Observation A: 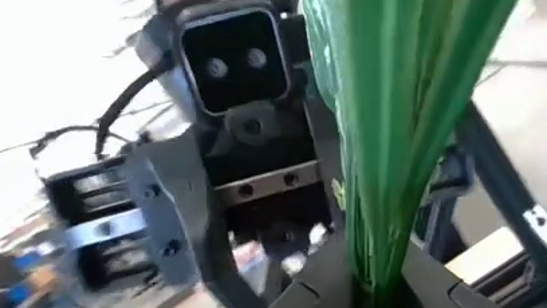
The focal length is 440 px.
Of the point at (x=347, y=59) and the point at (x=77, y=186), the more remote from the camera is the point at (x=77, y=186).
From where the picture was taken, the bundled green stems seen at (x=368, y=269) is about 85 mm away.
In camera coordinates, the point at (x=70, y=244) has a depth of 187 mm.
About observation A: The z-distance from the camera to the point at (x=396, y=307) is 76 mm.
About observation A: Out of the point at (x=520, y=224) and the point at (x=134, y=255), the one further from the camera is the point at (x=520, y=224).
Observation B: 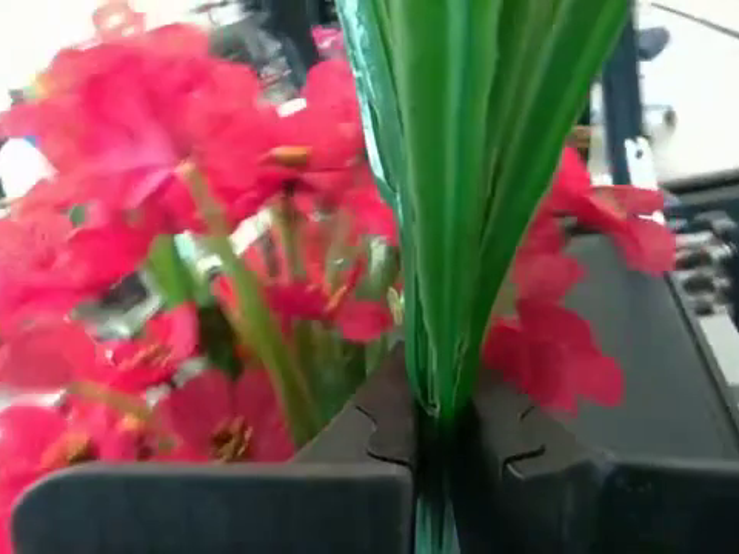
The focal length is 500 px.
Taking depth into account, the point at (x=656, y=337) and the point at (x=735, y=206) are 257 mm apart.
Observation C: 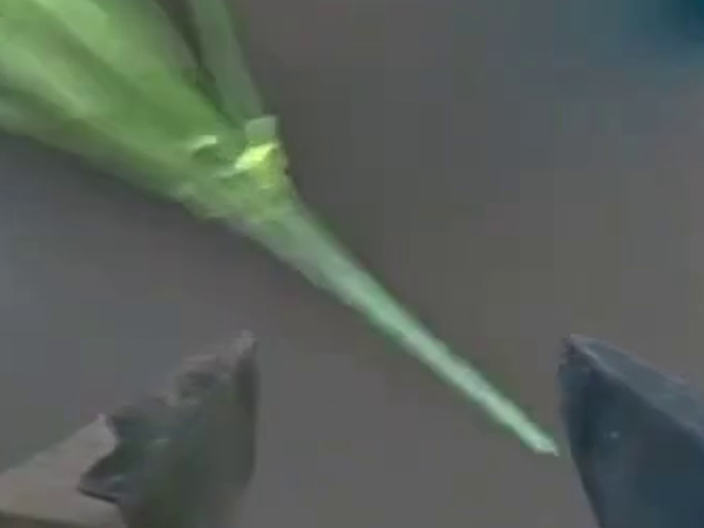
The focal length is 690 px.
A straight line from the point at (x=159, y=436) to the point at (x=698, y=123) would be 166 mm long.
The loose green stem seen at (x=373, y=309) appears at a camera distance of 181 mm.
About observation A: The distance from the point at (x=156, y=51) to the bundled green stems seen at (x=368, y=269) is 183 mm.
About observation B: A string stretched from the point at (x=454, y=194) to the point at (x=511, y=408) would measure 33 mm.
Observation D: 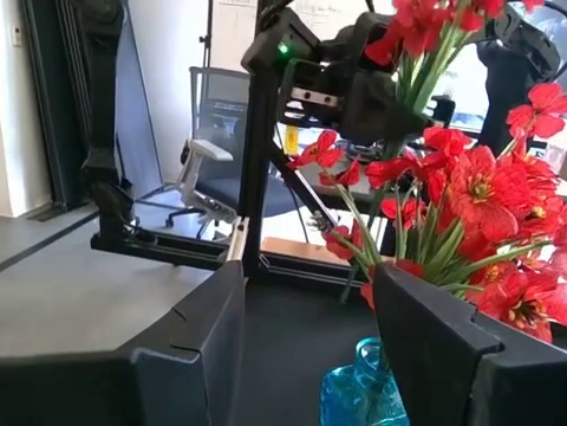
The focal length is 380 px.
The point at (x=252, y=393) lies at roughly 421 mm from the camera.
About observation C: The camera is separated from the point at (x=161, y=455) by 66 mm.
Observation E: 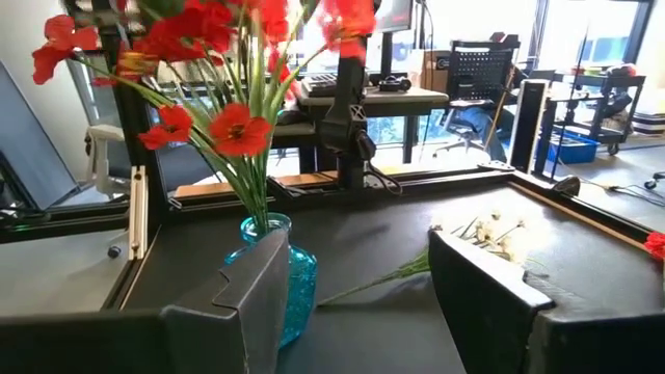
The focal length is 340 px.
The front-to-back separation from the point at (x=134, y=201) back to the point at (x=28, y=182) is 1891 mm.
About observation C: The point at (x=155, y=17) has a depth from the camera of 141 mm.
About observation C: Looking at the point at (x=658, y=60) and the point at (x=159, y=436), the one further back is the point at (x=658, y=60).
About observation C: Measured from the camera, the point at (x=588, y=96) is 170 mm away.
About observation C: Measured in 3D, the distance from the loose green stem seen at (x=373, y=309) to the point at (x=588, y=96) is 77 mm.
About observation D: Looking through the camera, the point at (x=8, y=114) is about 2573 mm away.
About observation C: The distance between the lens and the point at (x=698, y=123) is 180 mm.
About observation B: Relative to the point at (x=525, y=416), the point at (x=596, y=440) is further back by 304 mm.
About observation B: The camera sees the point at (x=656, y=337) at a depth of 445 mm.
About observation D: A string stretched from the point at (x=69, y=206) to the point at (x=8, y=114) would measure 784 mm.
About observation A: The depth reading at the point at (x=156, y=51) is 233 mm.
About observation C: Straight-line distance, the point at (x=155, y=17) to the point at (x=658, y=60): 121 mm.
